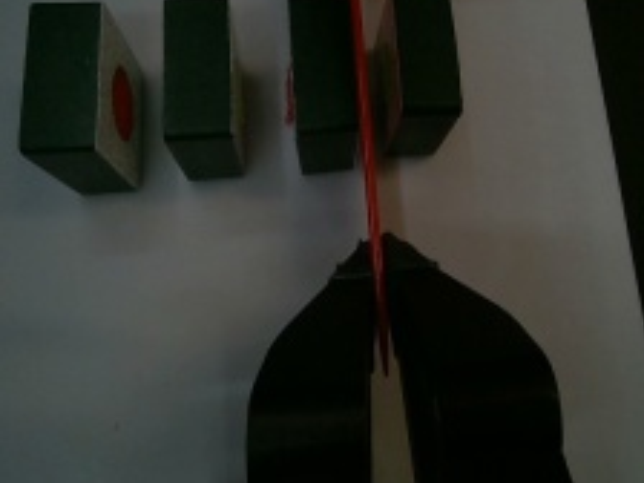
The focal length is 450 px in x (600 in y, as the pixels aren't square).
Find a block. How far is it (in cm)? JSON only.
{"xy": [81, 84], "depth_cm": 11.5}
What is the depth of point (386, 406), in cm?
14.1
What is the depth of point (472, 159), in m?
0.163
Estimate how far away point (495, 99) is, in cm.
17.0
